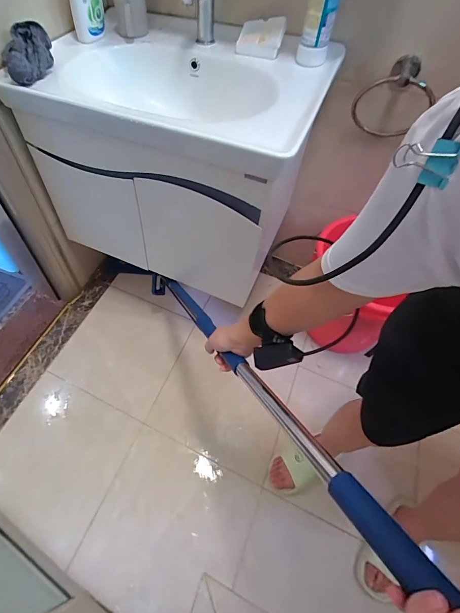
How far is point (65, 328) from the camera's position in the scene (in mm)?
1203

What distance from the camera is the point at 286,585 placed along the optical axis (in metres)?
0.925

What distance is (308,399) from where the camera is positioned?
1.148 meters

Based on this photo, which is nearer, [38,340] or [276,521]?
[276,521]

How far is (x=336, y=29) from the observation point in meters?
0.684

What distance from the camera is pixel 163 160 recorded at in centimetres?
63.4

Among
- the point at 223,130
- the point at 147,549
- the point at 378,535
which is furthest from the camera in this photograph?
the point at 147,549

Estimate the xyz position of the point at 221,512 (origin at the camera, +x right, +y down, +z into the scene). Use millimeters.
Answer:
(-33, 546, 983)

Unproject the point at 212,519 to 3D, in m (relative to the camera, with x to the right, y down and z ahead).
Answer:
(-0.058, 0.559, 0.974)

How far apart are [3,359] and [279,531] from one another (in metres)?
1.018

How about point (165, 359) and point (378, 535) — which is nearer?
point (378, 535)

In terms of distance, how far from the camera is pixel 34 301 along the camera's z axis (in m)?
1.241

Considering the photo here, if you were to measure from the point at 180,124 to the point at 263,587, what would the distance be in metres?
1.078

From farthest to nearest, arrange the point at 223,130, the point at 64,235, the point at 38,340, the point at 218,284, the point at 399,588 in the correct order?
1. the point at 218,284
2. the point at 38,340
3. the point at 64,235
4. the point at 223,130
5. the point at 399,588

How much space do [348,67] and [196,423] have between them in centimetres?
103.5

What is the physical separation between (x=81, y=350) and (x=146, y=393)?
0.281 metres

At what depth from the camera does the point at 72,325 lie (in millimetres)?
1212

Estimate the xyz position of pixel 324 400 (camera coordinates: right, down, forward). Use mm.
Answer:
(287, 286, 1148)

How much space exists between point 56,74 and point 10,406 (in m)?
1.009

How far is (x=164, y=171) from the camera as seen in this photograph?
2.185ft

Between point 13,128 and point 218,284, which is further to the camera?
point 218,284

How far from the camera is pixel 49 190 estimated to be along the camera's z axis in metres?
0.917

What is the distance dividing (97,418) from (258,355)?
78.6 centimetres
